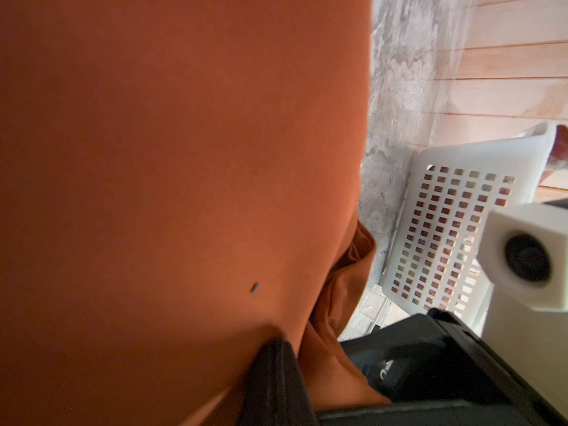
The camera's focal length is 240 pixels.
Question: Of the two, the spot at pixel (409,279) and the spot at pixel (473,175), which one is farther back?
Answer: The spot at pixel (409,279)

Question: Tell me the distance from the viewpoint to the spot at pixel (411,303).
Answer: 30.5 cm

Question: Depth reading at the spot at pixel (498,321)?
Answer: 11.3 cm

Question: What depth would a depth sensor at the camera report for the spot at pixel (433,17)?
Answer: 19.1 cm

